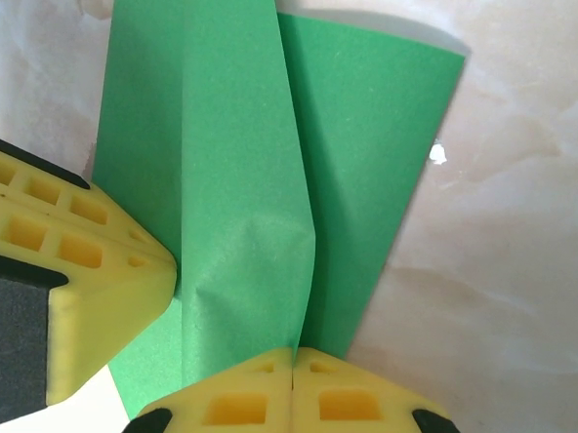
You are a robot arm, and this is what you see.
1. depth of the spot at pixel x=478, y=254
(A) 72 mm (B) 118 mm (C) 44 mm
A
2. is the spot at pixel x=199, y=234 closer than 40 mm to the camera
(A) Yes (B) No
B
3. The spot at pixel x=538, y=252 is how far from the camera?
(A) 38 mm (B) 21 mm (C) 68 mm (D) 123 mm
C
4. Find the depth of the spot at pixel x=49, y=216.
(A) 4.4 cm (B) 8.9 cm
B
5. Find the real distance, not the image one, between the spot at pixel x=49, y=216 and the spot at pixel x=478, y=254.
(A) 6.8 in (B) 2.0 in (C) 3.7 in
C
